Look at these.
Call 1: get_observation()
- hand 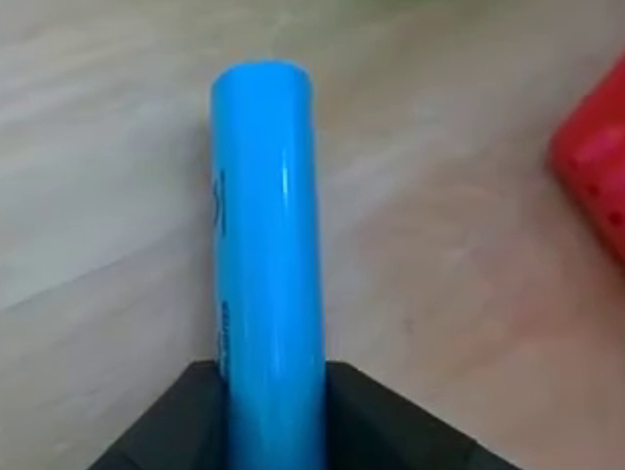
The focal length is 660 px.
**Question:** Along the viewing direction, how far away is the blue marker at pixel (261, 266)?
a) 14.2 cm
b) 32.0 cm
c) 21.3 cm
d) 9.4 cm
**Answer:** d

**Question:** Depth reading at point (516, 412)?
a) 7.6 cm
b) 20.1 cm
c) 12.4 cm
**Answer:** c

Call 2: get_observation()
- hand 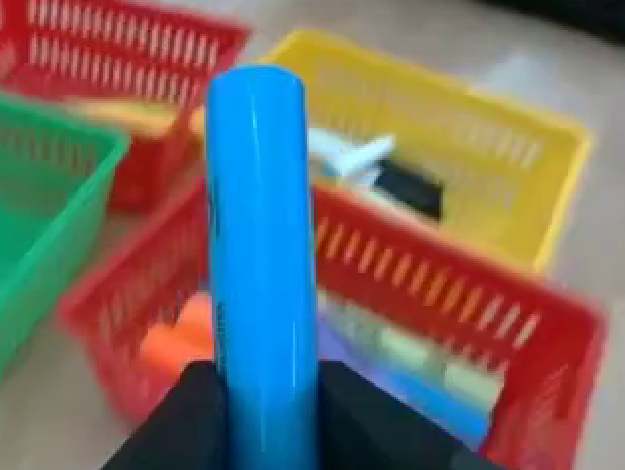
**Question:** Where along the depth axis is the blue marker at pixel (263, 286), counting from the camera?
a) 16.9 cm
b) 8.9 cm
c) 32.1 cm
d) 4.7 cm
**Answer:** b

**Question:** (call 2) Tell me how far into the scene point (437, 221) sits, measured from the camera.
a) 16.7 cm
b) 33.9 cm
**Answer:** b

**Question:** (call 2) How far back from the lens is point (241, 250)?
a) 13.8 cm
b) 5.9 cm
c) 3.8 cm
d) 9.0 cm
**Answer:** d

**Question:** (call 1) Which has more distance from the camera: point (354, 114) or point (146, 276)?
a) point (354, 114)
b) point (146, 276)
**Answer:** a

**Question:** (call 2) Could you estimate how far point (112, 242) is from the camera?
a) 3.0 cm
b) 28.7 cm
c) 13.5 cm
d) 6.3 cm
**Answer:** b

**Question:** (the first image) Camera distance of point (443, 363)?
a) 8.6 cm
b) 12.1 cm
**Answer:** b

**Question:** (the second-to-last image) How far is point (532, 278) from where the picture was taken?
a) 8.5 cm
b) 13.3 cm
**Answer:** b

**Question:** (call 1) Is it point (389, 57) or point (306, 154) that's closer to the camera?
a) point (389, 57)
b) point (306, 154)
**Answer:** b

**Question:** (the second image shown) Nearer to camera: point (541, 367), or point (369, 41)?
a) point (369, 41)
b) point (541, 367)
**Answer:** b

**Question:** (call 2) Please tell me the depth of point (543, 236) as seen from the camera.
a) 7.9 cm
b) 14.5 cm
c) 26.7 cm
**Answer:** c

